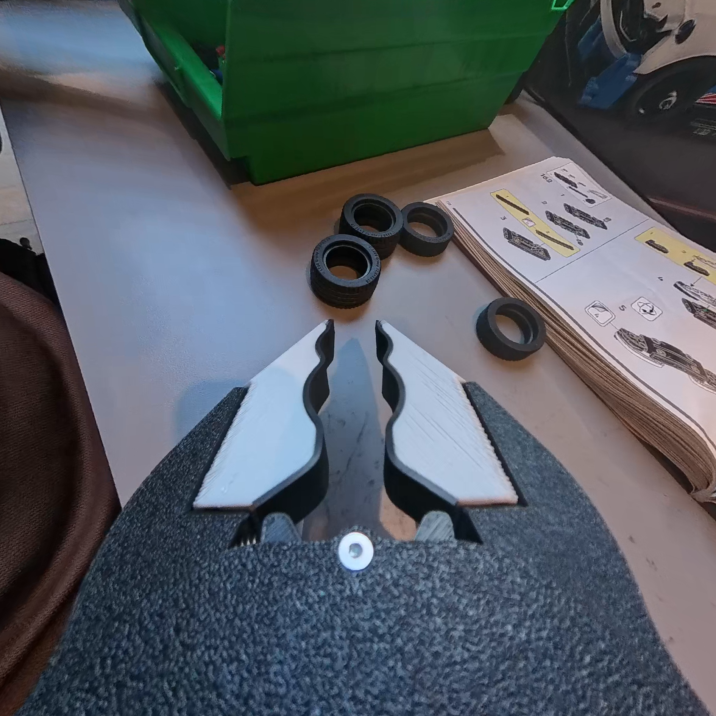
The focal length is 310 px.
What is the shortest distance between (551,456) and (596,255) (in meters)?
0.240

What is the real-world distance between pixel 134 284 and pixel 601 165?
1.499ft

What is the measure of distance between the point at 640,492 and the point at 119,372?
0.298 meters

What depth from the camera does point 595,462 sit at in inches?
7.16

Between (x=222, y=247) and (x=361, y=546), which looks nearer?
(x=361, y=546)

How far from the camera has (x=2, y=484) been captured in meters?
0.129

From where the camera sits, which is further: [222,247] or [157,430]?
[222,247]

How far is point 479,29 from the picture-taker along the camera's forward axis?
21.1 cm

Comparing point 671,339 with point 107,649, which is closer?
point 107,649

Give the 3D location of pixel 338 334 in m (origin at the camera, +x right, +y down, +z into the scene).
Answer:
(-0.012, -0.015, 0.189)

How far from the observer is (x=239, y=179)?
22.8 cm

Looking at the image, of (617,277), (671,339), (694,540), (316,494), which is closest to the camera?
(316,494)

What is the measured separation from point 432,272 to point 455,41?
15.6 cm

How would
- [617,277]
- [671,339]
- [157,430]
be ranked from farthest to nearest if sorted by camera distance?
[617,277]
[671,339]
[157,430]

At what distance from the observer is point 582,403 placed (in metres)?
0.198

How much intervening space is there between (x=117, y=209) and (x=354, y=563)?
25.0cm

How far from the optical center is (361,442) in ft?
0.535

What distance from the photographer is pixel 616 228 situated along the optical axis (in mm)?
265

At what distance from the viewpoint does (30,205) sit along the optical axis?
18.8cm

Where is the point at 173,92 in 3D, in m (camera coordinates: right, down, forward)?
(-0.155, -0.223, 0.256)

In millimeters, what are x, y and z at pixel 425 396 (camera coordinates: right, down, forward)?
(20, 12, 91)

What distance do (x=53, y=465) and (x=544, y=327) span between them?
0.287 metres

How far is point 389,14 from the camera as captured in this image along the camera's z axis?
0.171 meters
